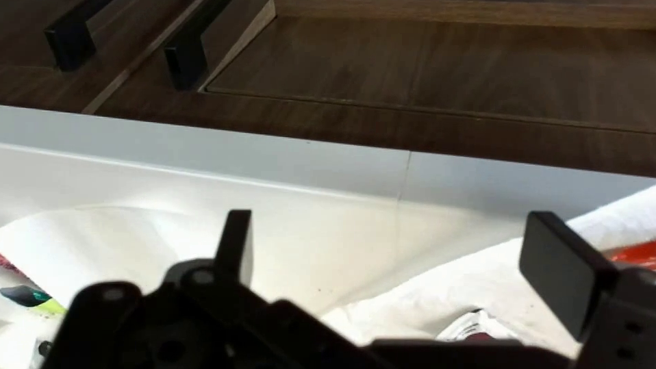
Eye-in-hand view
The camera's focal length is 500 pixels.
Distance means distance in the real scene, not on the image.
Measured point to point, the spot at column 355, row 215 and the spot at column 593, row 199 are 10 cm apart.
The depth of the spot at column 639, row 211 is 21 cm.
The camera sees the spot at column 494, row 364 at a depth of 9 cm.
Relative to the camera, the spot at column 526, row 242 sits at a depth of 16 cm.
